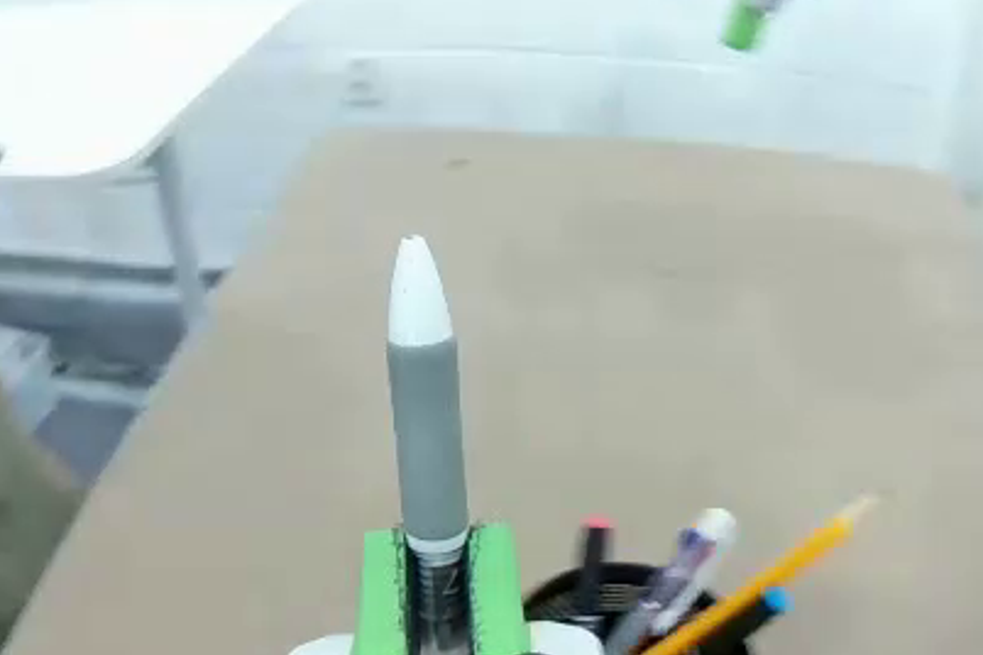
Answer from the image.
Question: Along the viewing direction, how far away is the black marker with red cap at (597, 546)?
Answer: 28.7 cm

